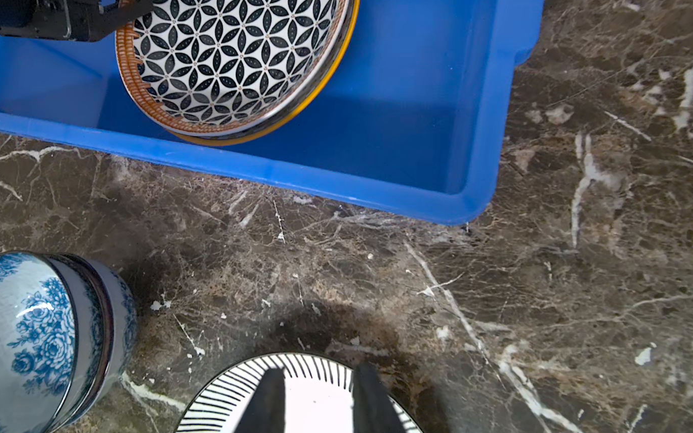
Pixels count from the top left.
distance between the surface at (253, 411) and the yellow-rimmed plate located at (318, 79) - 201 mm.
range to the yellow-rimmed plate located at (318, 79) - 230 mm.
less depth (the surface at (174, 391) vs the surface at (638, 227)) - The surface at (638, 227).
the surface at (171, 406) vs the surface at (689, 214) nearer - The surface at (689, 214).
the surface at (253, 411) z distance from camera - 77 mm.
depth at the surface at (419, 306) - 250 mm.
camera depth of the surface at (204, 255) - 287 mm.
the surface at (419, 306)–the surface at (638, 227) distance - 143 mm.
